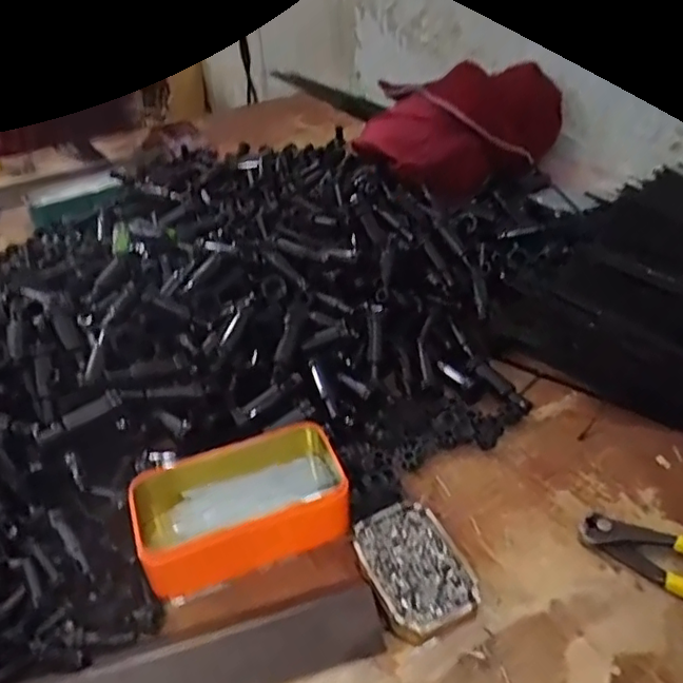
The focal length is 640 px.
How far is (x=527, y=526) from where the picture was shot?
0.455 meters

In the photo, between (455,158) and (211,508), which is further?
(455,158)

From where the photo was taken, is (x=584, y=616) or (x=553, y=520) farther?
(x=553, y=520)

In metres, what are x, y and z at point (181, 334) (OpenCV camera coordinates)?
(-0.138, -0.006, 0.555)

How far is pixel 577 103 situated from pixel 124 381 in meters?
0.592

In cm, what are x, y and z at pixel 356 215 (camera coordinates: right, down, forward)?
(1.5, -12.6, 64.6)

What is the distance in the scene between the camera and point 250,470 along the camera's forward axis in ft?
1.590

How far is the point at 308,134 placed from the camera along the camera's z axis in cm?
99.3

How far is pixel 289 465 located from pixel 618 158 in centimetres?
49.8

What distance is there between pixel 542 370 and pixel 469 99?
370mm

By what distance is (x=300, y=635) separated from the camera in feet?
1.300

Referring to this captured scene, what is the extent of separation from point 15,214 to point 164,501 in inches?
22.55

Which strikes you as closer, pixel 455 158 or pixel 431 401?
pixel 431 401

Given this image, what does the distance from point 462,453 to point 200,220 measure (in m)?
0.427

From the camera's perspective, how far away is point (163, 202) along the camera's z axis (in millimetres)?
763

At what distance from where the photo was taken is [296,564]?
446mm

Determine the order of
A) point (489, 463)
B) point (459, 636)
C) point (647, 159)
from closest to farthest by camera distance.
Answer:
1. point (459, 636)
2. point (489, 463)
3. point (647, 159)

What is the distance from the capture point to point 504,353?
598 mm

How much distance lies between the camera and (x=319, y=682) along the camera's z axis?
38.3cm

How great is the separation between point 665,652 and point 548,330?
28.3 centimetres

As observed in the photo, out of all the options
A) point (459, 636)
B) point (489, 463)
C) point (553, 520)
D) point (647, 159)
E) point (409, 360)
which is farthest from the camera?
point (647, 159)

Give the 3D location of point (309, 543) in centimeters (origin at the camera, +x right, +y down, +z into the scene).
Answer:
(-2.2, 14.0, 44.7)

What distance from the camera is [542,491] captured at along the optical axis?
48.1 cm
